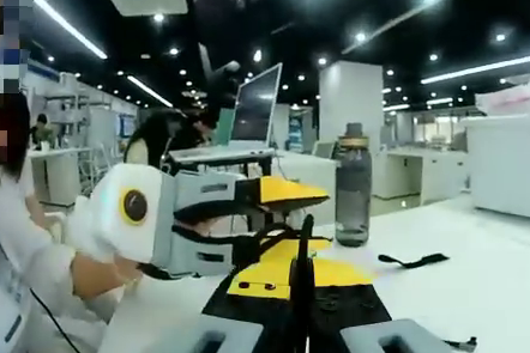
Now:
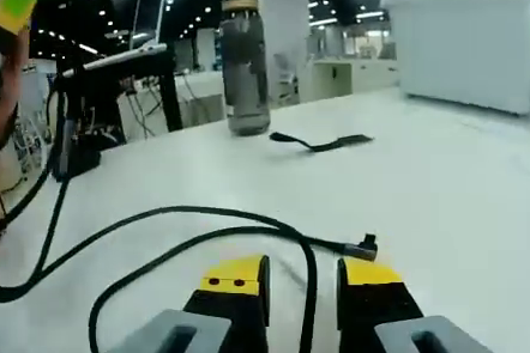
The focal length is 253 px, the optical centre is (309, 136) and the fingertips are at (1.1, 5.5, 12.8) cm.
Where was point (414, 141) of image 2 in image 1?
[478, 261]
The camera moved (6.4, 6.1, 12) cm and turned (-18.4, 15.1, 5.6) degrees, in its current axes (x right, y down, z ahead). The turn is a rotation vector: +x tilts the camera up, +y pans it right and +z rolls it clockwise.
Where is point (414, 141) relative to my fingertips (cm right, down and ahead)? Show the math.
In image 1: (478, 261)
Lens distortion: too large to triangulate
Depth by eye ≈ 33.1 cm
Right of the camera ≈ 14.6 cm
Down from the camera ≈ 0.7 cm
From the fingertips = (right, down, depth) - fingertips = (14.6, 0.7, 33.1) - (1.1, 5.5, 12.8) = (13.5, -4.8, 20.3) cm
Would the fingertips close on that exact spot? no
